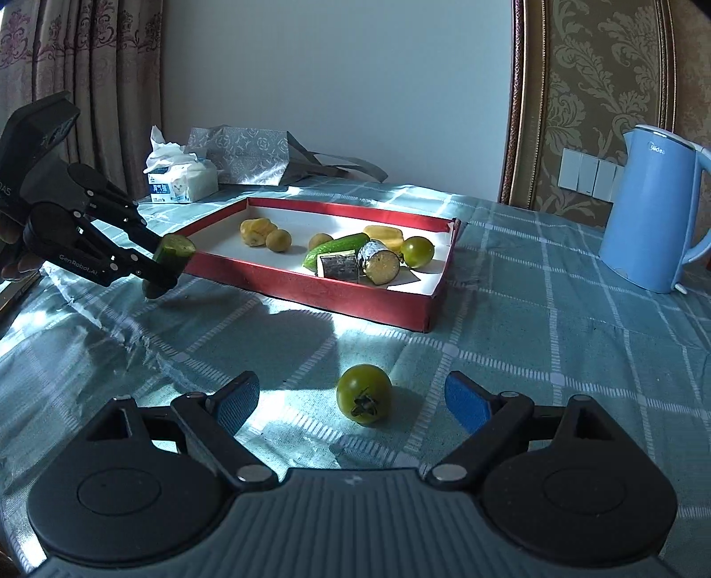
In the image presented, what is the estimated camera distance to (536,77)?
497mm

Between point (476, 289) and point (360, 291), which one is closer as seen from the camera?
point (360, 291)

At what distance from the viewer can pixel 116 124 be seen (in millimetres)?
803

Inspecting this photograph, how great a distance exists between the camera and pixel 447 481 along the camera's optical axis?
0.054 metres

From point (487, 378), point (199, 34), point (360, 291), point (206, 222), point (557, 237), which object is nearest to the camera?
point (487, 378)

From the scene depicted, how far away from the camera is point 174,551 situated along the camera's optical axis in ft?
0.109

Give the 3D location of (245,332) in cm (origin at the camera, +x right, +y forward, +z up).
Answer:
(-8.7, 25.9, -3.0)

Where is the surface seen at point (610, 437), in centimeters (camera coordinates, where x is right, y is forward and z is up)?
(6.6, 6.0, -3.6)

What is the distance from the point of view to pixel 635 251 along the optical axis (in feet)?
1.115

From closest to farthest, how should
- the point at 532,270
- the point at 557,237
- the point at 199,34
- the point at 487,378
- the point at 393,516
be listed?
the point at 393,516, the point at 487,378, the point at 532,270, the point at 557,237, the point at 199,34

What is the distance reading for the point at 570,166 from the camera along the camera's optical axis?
561 millimetres

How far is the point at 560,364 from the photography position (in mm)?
227

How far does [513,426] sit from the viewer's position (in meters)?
0.072

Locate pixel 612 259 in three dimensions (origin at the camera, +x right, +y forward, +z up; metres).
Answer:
(0.385, 0.381, 0.054)

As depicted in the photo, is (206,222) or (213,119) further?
(213,119)

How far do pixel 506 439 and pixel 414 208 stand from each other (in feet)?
1.614

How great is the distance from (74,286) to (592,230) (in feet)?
2.781

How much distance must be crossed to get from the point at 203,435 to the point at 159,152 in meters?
0.691

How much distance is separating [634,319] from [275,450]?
38.3cm

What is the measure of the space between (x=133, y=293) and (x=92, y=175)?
137 millimetres

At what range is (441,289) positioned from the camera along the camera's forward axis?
0.905 feet

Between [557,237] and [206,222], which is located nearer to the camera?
[206,222]

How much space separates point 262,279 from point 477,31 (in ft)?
2.462
